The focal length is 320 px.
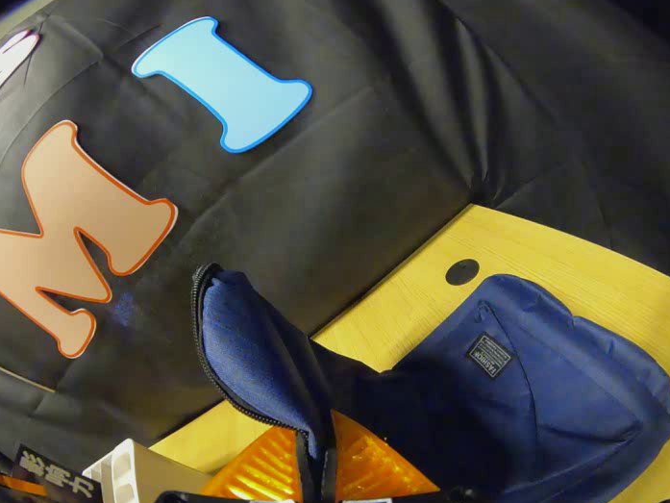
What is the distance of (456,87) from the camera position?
478mm

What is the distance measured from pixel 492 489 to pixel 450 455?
5.8 cm

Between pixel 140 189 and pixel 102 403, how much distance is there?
540mm

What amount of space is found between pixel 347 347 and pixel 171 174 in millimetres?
420

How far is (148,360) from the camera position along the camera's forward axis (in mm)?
473

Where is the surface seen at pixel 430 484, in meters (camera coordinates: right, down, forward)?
(0.032, 0.081, 0.067)

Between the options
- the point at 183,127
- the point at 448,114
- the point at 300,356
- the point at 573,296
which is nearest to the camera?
the point at 300,356

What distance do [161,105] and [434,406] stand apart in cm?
57.9

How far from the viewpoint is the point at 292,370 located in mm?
119

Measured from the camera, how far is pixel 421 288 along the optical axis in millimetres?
496

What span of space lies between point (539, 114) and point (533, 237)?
0.355m

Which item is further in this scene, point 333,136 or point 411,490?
point 333,136

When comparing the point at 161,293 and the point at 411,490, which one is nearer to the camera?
the point at 411,490

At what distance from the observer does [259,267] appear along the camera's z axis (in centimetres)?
49.2

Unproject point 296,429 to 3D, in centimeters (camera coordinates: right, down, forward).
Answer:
(-1.4, 7.9, 10.1)

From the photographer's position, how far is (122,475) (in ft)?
0.856

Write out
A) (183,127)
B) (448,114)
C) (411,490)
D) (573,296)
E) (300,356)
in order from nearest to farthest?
(411,490) < (300,356) < (573,296) < (183,127) < (448,114)

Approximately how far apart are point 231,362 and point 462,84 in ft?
2.062

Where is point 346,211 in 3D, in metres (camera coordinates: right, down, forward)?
(0.020, -0.077, 0.511)

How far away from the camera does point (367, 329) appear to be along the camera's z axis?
0.492 meters

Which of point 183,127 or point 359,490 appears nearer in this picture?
point 359,490

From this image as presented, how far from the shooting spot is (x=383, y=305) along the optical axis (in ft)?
1.716

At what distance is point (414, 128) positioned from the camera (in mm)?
496
